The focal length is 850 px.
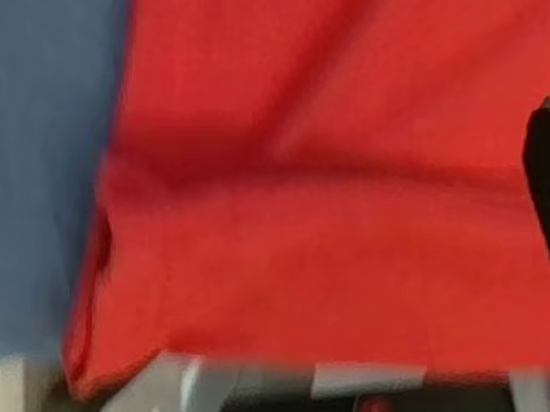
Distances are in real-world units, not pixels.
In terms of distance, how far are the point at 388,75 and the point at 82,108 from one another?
0.318 ft

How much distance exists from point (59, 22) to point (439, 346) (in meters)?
0.18

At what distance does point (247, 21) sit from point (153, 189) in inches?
2.36

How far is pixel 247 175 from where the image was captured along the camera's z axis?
257 millimetres

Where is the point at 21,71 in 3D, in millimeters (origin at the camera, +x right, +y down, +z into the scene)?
(-75, -40, 241)

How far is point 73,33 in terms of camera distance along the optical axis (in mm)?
242

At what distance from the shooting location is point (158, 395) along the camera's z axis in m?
0.64

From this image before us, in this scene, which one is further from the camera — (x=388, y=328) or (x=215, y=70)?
(x=388, y=328)

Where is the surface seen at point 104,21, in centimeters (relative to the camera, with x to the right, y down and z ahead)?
(-5.1, -5.5, 24.3)

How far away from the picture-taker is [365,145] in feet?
0.91

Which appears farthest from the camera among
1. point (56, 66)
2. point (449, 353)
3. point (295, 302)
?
point (449, 353)

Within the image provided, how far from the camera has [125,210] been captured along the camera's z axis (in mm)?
230

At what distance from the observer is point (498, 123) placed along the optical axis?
0.30m

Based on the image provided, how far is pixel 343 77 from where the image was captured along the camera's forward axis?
26.6 cm

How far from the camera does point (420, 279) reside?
0.30m

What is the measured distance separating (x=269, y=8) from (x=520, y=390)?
59.8 centimetres

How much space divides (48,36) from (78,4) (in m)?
0.01

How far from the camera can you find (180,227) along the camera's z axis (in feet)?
0.78

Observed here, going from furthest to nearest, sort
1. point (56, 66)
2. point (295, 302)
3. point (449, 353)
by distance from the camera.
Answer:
point (449, 353) → point (295, 302) → point (56, 66)

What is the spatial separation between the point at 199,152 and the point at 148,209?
3.3cm

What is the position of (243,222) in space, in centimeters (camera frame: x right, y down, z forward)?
(-1.0, 0.4, 25.2)

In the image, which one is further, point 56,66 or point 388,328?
point 388,328

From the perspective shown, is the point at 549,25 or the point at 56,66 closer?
the point at 56,66
